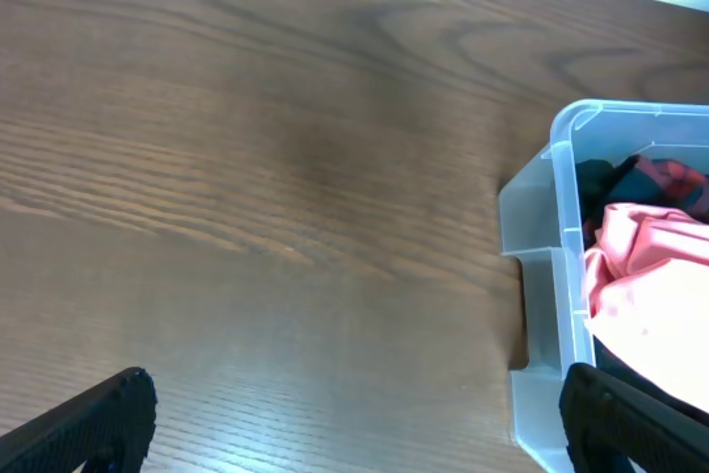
Horizontally, the plaid garment at 658,183 is offset from the gripper to the right.
The plaid garment at 658,183 lies ahead of the gripper tips, along the gripper axis, by 22.6 centimetres.
